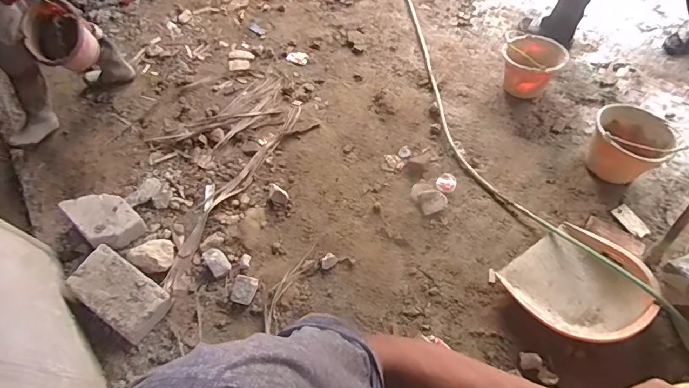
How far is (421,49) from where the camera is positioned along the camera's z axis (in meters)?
2.285

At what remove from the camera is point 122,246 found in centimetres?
174.5

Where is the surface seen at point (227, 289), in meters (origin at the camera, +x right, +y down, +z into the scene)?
(-0.455, 0.373, 1.645)

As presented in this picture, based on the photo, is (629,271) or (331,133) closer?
(629,271)

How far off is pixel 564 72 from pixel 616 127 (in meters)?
0.575

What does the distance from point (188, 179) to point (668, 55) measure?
7.928 feet

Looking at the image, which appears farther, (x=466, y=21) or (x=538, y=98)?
(x=466, y=21)

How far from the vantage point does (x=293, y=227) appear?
5.817 ft

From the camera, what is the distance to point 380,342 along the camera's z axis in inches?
17.72

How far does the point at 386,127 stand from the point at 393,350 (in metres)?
1.653

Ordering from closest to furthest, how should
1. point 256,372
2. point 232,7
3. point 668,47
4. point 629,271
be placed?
point 256,372
point 629,271
point 668,47
point 232,7

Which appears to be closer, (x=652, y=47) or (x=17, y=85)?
(x=17, y=85)

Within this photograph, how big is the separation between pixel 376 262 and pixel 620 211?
3.231 ft

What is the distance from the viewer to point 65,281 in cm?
160.0

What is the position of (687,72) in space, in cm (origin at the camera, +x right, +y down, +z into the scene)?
(165.8, -58.8, 204.0)

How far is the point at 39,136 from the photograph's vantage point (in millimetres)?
2095

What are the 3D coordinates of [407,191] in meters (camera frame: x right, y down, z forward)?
(0.272, -0.010, 1.823)

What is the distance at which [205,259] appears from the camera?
5.558ft

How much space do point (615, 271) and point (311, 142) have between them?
1330 millimetres

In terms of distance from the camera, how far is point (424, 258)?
1.653 metres

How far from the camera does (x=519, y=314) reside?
4.763 ft

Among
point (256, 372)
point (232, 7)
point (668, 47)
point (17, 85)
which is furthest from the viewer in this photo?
point (232, 7)

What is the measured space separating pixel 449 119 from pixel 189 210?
49.91 inches
